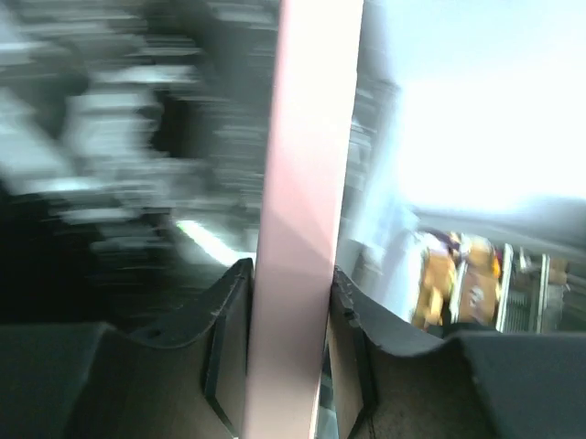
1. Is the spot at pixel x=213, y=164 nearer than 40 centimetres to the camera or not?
Yes.
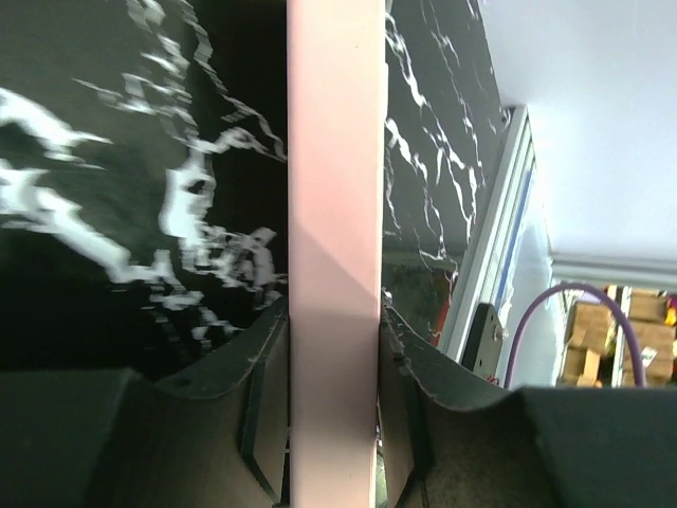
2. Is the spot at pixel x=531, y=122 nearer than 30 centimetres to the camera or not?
No.
